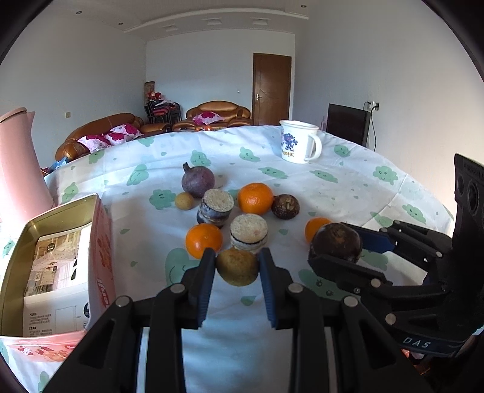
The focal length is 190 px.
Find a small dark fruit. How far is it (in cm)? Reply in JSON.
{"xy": [284, 208], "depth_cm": 23.3}
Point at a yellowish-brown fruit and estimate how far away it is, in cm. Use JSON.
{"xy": [237, 266], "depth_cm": 10.8}
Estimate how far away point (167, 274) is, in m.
0.161
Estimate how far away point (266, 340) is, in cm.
11.1
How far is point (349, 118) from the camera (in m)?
1.331
